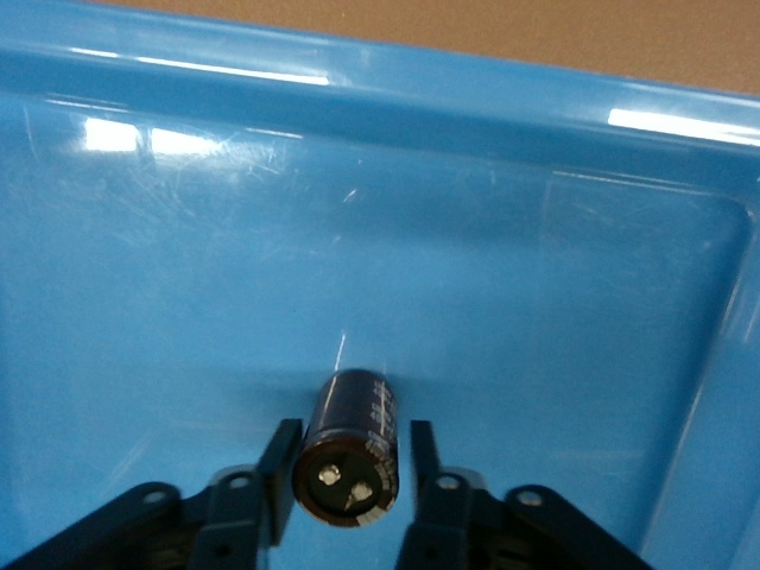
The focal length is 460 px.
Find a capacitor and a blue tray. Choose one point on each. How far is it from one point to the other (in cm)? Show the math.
Capacitor: at (350, 445), depth ~ 12.2 cm
Blue tray: at (534, 298), depth ~ 16.1 cm
Difference across the image ~ 7.3 cm
Depth difference = 16.1 - 12.2 = 3.9 cm
Total distance = sqrt(difference across the image**2 + depth difference**2) = sqrt(7.3**2 + 3.9**2) = 8.3 cm
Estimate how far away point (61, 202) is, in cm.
15.3
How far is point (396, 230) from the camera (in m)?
0.155
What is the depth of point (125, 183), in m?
0.151
